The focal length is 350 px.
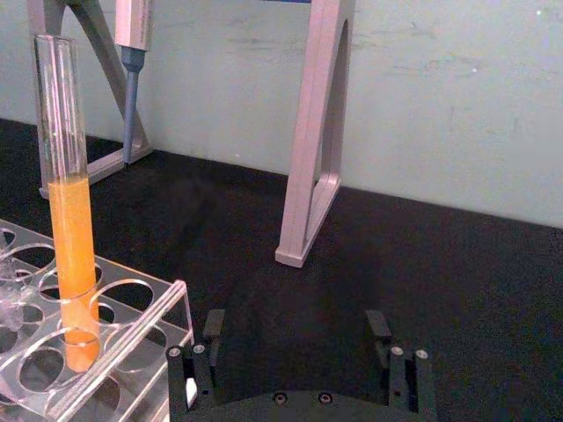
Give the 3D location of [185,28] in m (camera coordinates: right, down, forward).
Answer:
(-0.116, -0.225, 0.422)

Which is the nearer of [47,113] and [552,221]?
[47,113]

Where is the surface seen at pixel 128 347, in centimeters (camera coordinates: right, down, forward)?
(-6.7, 6.1, 15.3)

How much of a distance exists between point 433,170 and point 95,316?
368mm

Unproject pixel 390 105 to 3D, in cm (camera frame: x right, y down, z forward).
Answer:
(12.3, -11.9, 38.5)

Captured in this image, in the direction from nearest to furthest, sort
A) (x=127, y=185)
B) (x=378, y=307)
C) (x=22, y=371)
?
(x=22, y=371) < (x=378, y=307) < (x=127, y=185)

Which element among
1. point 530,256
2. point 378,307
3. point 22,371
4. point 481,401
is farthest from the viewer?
point 530,256

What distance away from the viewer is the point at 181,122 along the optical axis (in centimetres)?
48.6

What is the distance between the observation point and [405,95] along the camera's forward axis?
1.230 ft

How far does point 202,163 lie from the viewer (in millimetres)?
481

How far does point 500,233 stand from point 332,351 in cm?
25.0

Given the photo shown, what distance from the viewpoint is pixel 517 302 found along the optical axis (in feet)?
0.923

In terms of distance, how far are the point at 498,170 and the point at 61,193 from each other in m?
0.409

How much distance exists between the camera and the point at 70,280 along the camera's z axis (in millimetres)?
184

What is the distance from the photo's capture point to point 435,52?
0.348 meters

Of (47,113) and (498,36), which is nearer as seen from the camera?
(47,113)

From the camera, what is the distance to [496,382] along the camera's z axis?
0.220 m

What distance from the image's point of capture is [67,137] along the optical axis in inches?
6.67

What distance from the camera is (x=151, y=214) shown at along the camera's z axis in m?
0.368

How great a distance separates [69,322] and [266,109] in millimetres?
337

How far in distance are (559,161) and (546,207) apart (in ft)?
0.174

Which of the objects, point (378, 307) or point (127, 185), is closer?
point (378, 307)

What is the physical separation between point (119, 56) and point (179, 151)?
144 mm
